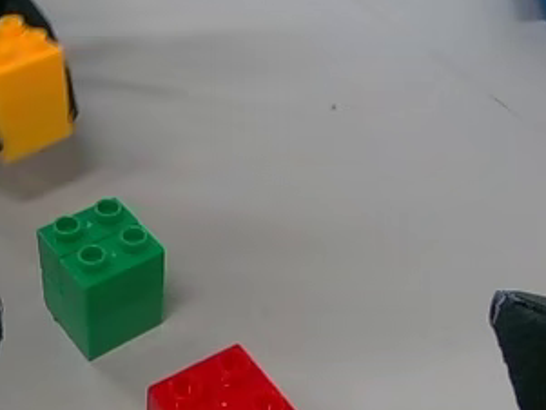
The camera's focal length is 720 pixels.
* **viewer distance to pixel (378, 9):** 0.464 meters
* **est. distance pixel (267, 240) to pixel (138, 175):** 0.064 meters
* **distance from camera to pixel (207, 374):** 0.192 meters
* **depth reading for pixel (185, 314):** 0.254 meters
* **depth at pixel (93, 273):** 0.215 meters
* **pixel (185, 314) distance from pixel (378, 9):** 0.281 meters
